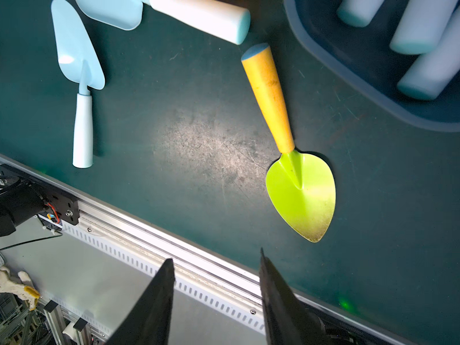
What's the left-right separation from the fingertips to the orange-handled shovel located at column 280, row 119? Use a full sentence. The left/right displacement of the orange-handled shovel located at column 280, row 119 relative to the tool tip is 6.0 cm right.
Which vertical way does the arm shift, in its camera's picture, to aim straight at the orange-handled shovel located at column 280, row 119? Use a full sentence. In the camera picture, the vertical way to aim at the orange-handled shovel located at column 280, row 119 is up.
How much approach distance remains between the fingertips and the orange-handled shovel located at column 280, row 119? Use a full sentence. Ignoring sideways offset, the orange-handled shovel located at column 280, row 119 is ahead of the fingertips along the tool axis by 12.5 cm.
